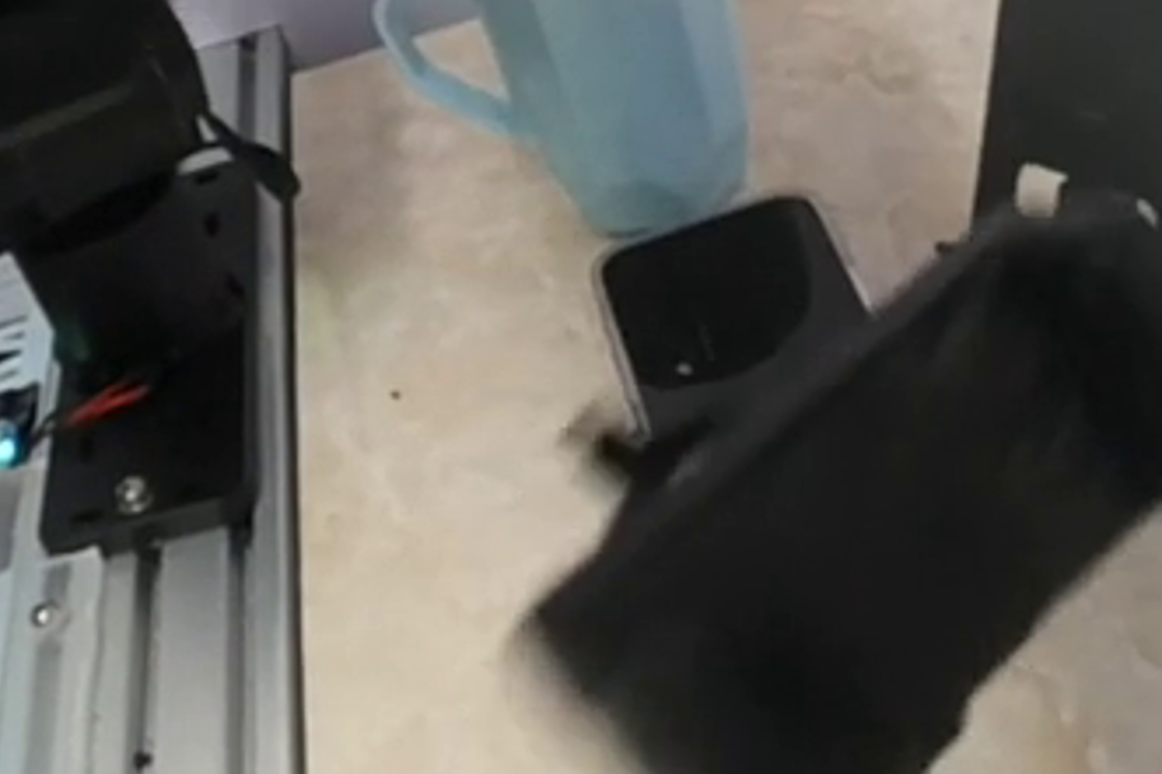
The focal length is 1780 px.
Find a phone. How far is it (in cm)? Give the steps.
Position in the image: (722, 295)
Opposite edges: (618, 354), (834, 246)
Span in the image = sqrt((834 - 618)^2 + (354 - 246)^2) = 241 px
Real span: about 7.5 cm
Depth = focal length * real span / span in the image = 1780 * 7.5 / 241 = 55.4 cm
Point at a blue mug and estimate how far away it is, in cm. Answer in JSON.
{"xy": [621, 50], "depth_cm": 53.7}
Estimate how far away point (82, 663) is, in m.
0.51
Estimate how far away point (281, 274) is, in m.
0.64
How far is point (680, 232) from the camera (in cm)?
56.0
